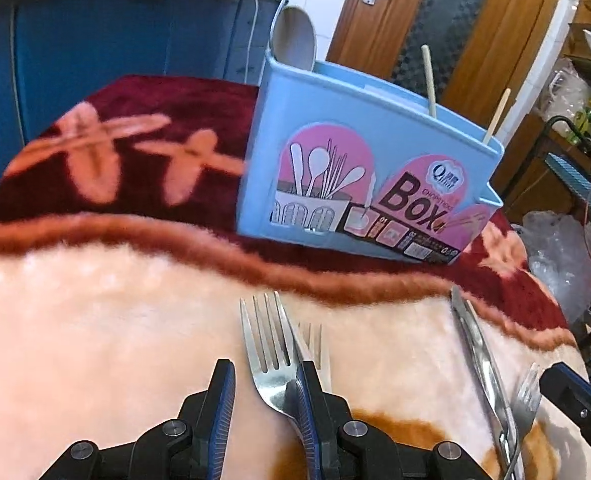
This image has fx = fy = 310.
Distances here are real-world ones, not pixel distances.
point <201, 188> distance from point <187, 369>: 13 centimeters
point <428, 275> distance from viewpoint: 22 centimeters
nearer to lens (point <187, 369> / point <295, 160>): point <187, 369>
